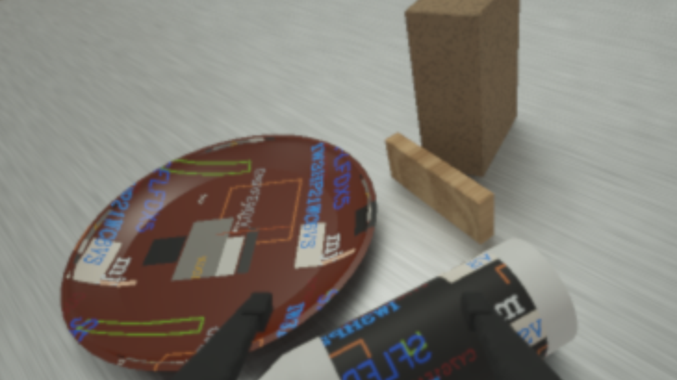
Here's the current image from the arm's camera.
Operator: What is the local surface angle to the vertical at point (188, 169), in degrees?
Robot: 63
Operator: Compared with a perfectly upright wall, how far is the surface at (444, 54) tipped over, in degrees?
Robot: 0
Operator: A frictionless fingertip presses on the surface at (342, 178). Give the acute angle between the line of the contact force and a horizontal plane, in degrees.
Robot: 64
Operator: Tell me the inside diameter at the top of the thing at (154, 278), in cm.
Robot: 17.6
